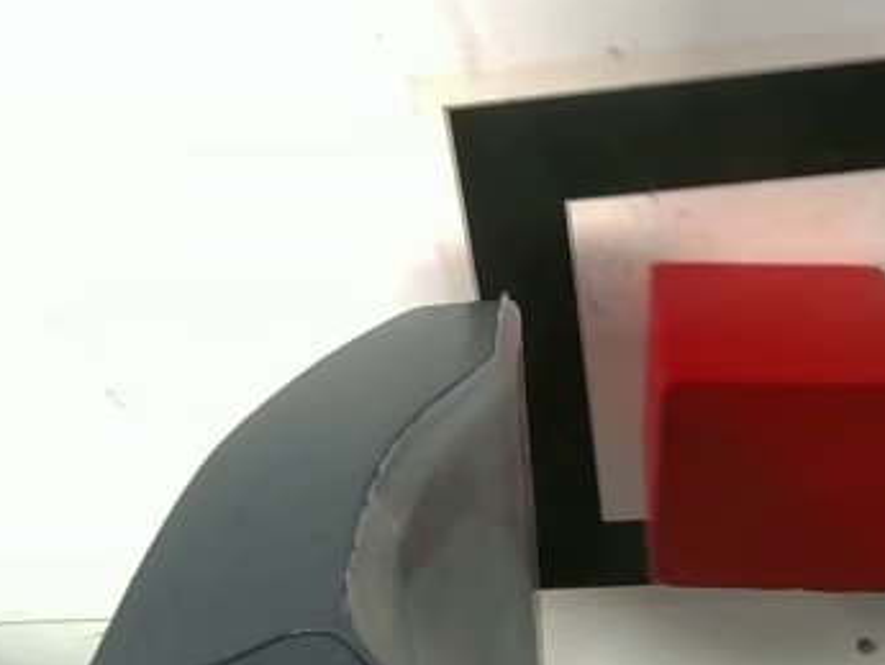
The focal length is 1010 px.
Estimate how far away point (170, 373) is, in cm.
19.7
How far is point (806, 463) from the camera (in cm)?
14.9
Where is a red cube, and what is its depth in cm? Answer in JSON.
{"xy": [791, 376], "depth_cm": 14.3}
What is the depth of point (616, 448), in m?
0.198
